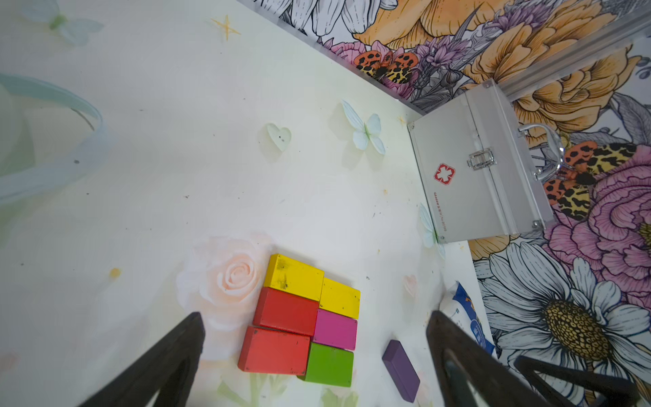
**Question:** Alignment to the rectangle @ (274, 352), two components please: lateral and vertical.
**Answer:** Left by 3.8 cm / down by 11.4 cm

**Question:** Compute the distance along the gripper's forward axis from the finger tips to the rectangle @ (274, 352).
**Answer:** Approximately 5.7 cm

